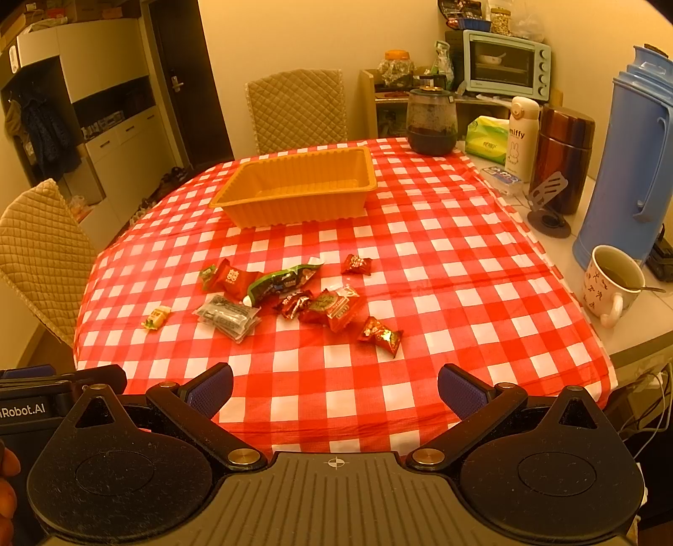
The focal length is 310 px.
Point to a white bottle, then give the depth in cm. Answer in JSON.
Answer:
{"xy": [522, 139], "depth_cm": 50.8}

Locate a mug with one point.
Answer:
(610, 286)

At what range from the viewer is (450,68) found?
43.24 inches

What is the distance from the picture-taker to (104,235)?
6.308 ft

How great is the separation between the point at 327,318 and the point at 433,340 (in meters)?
0.12

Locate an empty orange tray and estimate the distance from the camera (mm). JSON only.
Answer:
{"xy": [295, 210], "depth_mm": 493}

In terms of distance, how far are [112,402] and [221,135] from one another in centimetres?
349.6

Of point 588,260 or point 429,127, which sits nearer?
point 588,260

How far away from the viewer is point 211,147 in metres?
3.01

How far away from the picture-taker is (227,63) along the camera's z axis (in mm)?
1212

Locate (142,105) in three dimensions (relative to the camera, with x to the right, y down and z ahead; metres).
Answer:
(-1.935, -1.859, 2.304)

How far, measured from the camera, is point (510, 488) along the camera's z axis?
0.04 m

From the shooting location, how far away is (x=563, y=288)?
0.34 metres

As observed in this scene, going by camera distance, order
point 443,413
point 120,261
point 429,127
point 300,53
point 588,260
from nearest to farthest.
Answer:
point 443,413, point 588,260, point 120,261, point 429,127, point 300,53

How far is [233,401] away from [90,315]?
35.3cm

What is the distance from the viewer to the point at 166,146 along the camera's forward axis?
2720 mm

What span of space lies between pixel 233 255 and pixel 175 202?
1.139 ft

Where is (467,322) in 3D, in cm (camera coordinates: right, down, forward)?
(15.1, 3.7, 33.6)

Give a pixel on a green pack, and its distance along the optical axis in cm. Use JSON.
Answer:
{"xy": [286, 279], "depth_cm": 39.0}

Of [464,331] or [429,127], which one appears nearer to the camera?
[464,331]

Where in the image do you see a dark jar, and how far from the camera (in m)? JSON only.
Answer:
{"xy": [431, 122], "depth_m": 0.627}

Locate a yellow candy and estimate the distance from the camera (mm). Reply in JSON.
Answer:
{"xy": [157, 316], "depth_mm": 388}

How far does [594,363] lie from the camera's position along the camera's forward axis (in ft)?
0.86
